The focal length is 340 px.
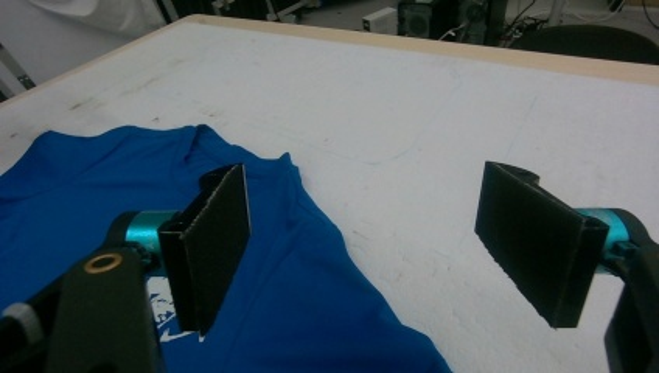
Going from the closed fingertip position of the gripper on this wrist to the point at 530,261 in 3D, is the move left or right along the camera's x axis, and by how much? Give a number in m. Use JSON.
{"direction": "right", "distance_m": 0.041}

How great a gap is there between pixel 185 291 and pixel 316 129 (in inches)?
10.68

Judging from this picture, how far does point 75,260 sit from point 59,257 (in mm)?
18

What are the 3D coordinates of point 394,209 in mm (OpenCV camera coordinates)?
(47, 17, 245)

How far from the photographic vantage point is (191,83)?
46.5cm

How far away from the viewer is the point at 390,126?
31.6 centimetres

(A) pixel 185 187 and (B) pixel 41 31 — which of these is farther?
(B) pixel 41 31

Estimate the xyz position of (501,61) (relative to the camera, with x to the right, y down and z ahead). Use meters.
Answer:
(0.188, -0.136, 0.367)

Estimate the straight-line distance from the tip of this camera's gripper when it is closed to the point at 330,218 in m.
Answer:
0.138

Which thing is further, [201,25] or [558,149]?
[201,25]

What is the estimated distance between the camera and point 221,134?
0.356m

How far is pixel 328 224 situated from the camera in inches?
9.04

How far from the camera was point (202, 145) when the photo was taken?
34.0 centimetres

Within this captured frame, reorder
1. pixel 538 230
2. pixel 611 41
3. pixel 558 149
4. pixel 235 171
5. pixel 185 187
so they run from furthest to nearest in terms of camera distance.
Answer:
pixel 611 41, pixel 185 187, pixel 558 149, pixel 235 171, pixel 538 230

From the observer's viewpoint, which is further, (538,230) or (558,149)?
(558,149)

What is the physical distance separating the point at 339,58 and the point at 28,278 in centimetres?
38.6

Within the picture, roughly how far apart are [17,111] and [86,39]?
4.733 feet

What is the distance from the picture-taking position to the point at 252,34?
56.4 centimetres

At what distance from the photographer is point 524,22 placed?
163.8cm

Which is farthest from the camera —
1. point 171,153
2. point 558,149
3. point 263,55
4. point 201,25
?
point 201,25

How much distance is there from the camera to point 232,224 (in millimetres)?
95

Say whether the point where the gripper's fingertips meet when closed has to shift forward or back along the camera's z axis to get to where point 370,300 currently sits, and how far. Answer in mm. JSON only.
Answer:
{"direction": "forward", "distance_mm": 80}

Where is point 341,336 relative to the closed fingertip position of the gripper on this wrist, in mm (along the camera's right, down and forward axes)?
(-2, 74, 69)

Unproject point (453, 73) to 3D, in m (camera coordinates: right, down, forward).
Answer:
(0.134, -0.122, 0.364)

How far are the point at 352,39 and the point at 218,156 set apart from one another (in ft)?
0.903

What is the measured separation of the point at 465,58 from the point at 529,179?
34.6 centimetres

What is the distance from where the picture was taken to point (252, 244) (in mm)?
238
